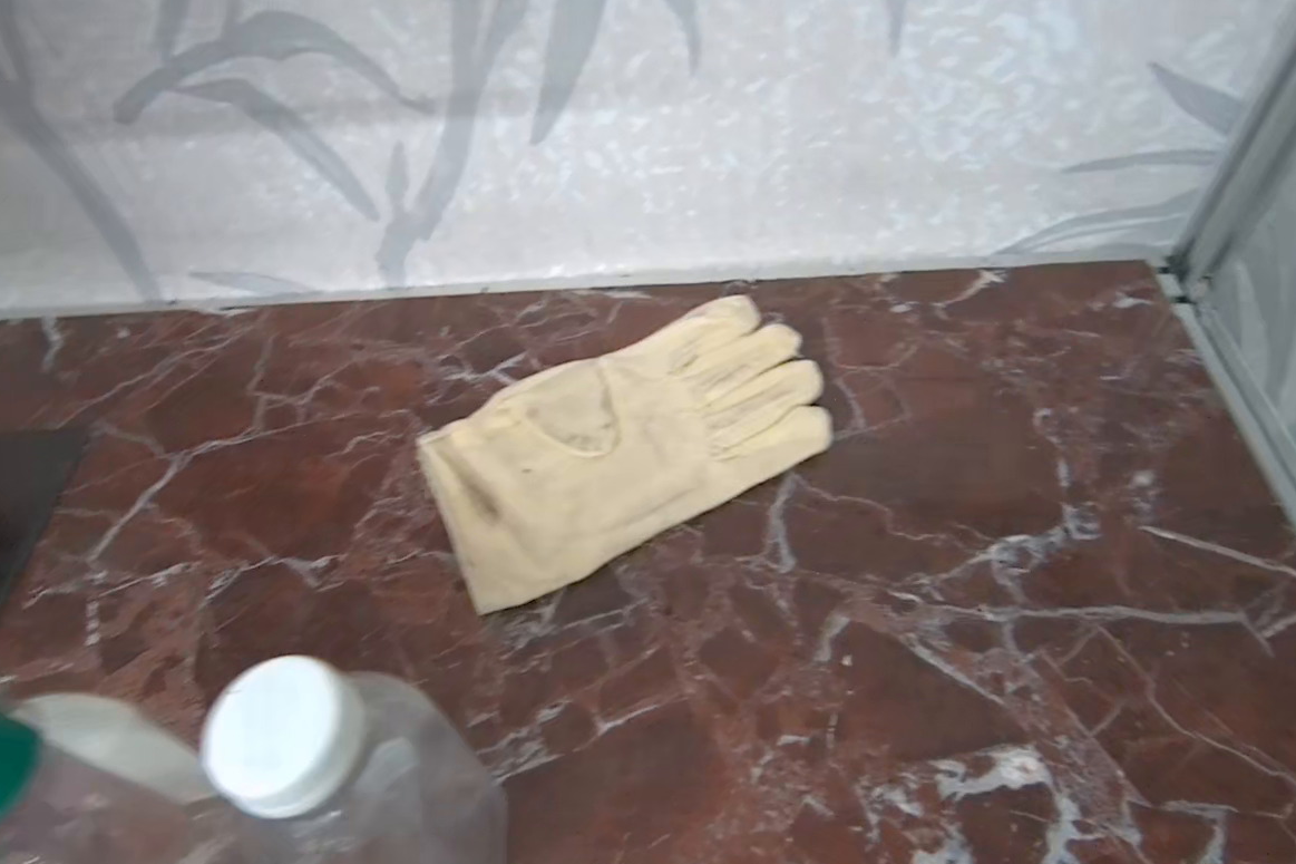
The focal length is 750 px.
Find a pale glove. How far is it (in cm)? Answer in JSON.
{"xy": [629, 439], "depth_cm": 46.8}
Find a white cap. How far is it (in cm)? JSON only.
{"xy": [286, 718], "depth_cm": 21.8}
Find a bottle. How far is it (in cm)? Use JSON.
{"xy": [353, 774], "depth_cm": 22.4}
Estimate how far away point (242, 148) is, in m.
0.53
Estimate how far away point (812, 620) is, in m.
0.40
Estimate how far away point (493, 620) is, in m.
0.41
